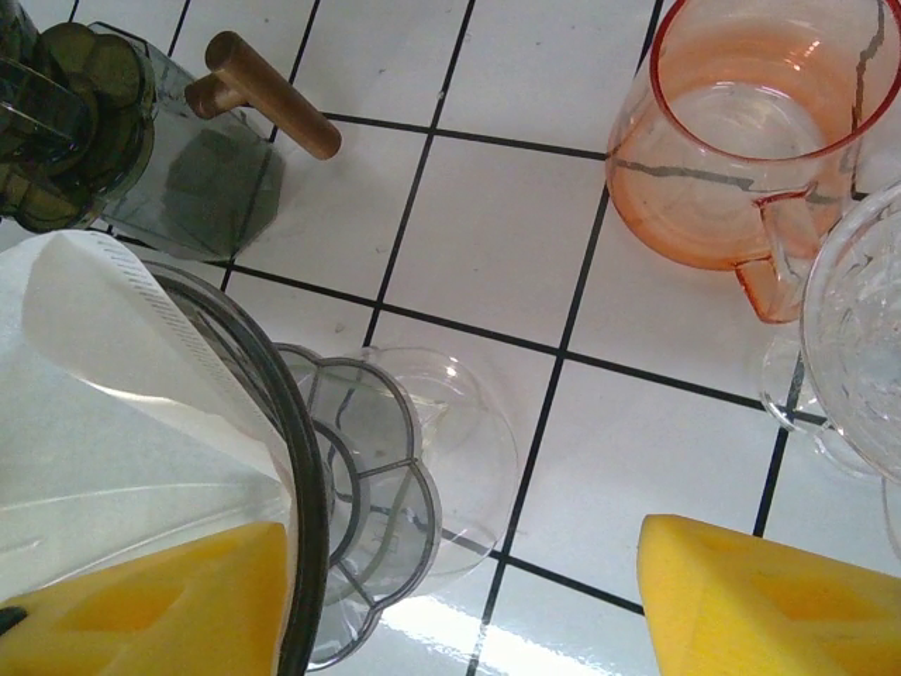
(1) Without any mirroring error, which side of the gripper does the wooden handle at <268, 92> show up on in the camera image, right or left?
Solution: Left.
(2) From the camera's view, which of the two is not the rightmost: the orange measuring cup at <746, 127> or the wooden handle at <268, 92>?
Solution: The wooden handle.
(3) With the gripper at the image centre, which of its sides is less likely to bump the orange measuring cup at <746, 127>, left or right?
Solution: Left.
